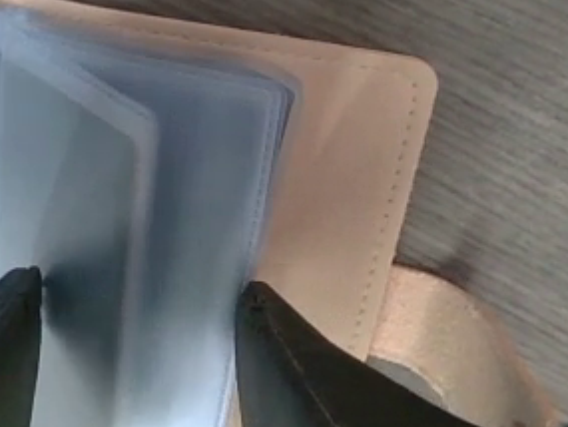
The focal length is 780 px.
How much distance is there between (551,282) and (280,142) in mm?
58

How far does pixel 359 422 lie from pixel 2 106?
0.10 meters

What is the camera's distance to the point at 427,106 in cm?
14.7

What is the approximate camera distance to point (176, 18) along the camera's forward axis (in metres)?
0.15

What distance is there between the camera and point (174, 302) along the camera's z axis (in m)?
0.16

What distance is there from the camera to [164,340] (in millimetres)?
165

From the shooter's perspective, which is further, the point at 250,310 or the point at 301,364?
the point at 250,310

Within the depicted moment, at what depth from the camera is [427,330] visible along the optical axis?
163 millimetres

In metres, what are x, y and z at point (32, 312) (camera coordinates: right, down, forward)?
(-0.044, 0.018, 0.133)

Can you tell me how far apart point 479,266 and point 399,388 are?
0.07 meters

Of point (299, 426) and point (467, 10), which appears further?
point (467, 10)

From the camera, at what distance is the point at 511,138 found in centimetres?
14.8

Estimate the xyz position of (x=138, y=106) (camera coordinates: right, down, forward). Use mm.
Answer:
(-27, -20, 144)

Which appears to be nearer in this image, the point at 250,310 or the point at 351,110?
the point at 250,310

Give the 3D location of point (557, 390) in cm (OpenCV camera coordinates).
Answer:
(5.3, 3.5, 16.7)

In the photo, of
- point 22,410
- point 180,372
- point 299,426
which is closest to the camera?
point 299,426

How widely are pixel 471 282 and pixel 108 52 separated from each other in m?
0.08

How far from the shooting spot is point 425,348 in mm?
165

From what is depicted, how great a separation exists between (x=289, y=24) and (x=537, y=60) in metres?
0.04

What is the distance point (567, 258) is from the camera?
0.509ft

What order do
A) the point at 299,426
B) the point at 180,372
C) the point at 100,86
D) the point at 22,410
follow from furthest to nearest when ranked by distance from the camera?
the point at 180,372 → the point at 100,86 → the point at 22,410 → the point at 299,426

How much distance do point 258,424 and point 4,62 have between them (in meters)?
0.09

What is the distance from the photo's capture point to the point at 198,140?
5.75 inches
